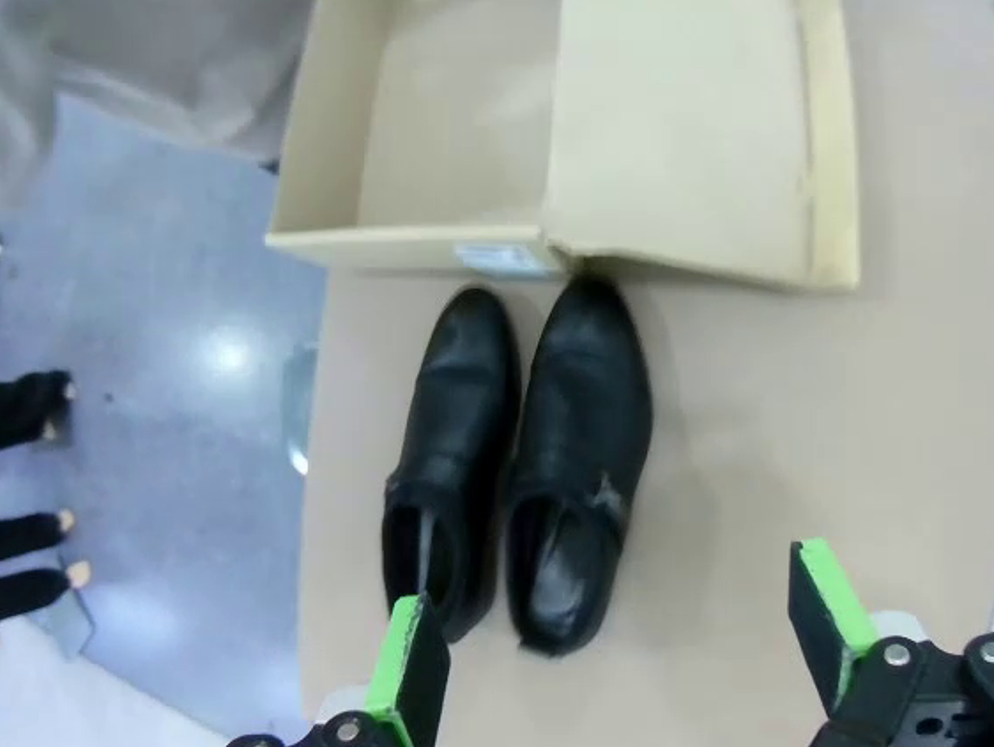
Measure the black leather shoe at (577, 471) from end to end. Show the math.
True size ~ 25.9 cm
Edge pixels: (543, 651), (613, 288)
Apparent size = sqrt((613 - 543)**2 + (651 - 288)**2) = 370 px
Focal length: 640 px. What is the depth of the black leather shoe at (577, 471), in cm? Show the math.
Depth = focal length * true size / apparent size = 640 * 25.9 / 370 = 44.8 cm
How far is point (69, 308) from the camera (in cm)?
202.8
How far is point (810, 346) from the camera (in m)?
0.437
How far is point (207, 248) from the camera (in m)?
1.776
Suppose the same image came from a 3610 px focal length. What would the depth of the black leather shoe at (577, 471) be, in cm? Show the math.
Depth = focal length * true size / apparent size = 3610 * 25.9 / 370 = 252.7 cm
